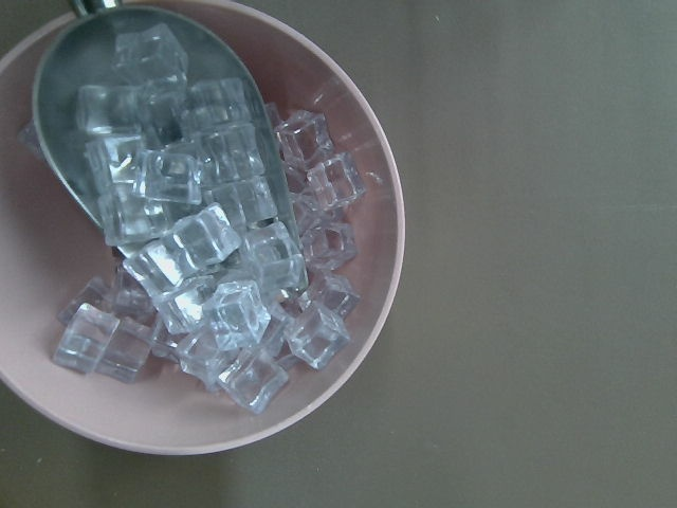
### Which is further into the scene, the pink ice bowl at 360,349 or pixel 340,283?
pixel 340,283

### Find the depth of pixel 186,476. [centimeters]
32.0 centimeters

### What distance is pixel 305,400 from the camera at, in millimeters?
228 millimeters

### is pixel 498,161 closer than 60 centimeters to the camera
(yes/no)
yes

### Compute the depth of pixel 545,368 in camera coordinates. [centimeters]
32.8 centimeters

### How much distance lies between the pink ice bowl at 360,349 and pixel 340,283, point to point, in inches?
1.8 inches

